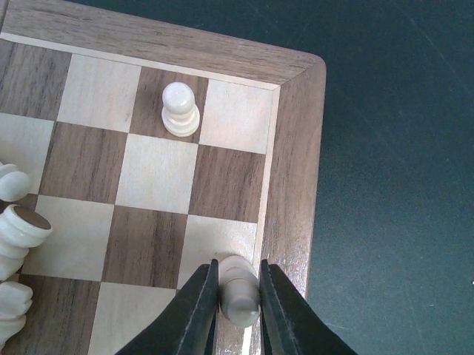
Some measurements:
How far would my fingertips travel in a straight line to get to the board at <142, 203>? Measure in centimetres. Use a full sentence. From the fingertips, the distance to the board at <142, 203> comes to 5.2 cm.
